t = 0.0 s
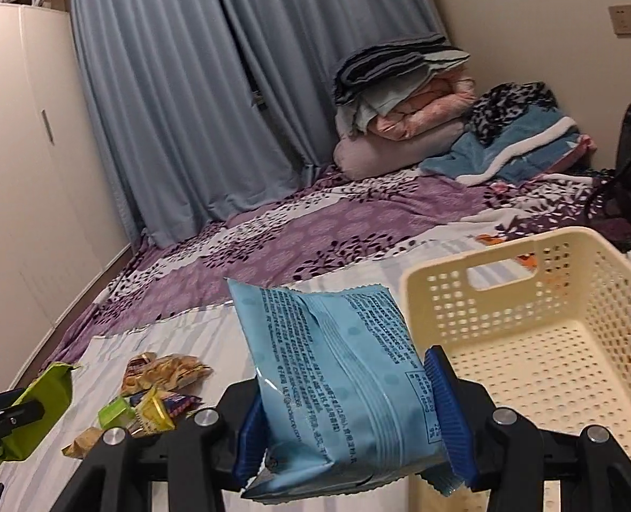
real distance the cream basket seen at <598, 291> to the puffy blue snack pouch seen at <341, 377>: 10.8 inches
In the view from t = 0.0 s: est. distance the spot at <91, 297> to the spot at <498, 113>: 69.1 inches
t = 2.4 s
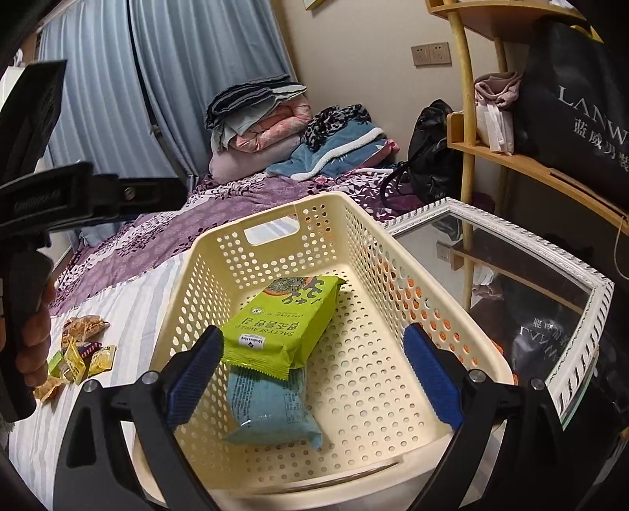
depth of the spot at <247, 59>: 46.6 inches
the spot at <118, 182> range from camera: 3.0 inches
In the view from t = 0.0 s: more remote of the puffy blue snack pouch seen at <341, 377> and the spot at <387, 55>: the spot at <387, 55>
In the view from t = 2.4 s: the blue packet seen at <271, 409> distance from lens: 5.9 inches
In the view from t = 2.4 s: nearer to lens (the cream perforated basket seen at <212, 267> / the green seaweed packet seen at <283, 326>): the green seaweed packet
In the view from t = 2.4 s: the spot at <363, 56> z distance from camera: 31.4 inches
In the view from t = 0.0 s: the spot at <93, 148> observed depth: 53.9 inches
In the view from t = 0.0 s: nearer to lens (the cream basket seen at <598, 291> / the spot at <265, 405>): the spot at <265, 405>
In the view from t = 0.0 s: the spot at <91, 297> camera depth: 47.3 inches
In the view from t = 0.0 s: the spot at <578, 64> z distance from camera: 24.9 inches
